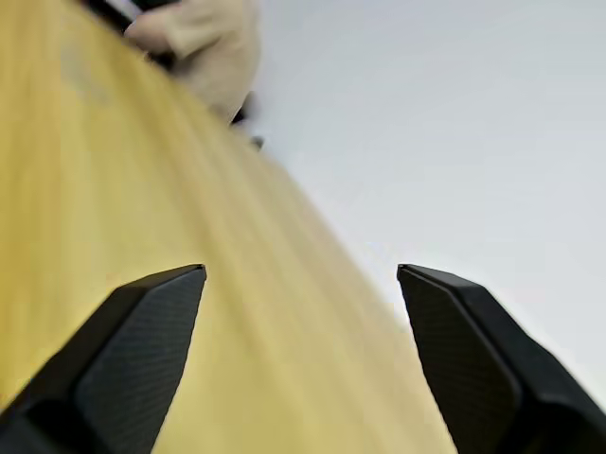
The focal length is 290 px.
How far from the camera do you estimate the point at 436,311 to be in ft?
0.252

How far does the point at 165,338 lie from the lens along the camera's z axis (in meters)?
0.075

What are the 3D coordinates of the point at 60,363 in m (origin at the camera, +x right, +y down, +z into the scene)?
(-0.045, 0.022, 0.052)

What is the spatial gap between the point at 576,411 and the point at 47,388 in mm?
86

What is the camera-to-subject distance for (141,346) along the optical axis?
6.6 cm

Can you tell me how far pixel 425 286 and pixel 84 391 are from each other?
81 millimetres

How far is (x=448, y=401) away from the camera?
2.82 inches

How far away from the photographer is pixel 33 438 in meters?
0.044

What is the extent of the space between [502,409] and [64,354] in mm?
83

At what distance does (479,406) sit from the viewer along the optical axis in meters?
0.060

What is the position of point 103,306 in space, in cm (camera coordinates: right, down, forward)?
(-4.6, 1.4, 6.6)

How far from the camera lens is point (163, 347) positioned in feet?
0.243

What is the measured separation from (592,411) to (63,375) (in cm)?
8.7

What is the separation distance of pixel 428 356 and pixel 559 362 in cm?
3.3

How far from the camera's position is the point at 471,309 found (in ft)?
0.214

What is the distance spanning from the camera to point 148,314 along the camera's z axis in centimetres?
6.8

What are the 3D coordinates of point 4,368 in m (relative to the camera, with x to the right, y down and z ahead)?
(-0.140, 0.058, 0.131)
